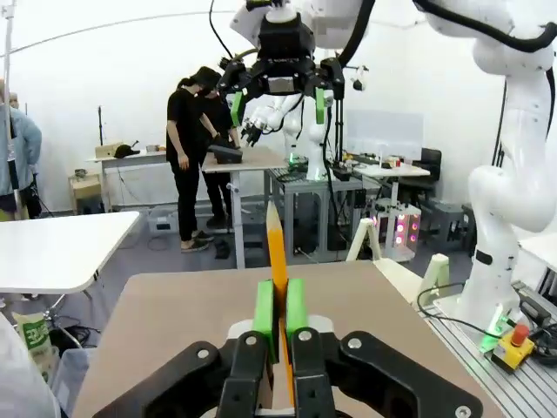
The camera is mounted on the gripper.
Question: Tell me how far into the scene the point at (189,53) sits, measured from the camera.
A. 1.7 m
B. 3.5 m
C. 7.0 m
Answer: B

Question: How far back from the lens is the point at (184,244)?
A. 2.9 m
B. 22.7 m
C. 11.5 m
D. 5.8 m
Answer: A

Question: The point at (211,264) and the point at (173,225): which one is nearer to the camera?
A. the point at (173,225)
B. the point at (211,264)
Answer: B

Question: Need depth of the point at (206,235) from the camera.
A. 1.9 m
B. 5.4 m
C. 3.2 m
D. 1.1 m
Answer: C

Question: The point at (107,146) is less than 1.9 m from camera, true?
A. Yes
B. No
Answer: B

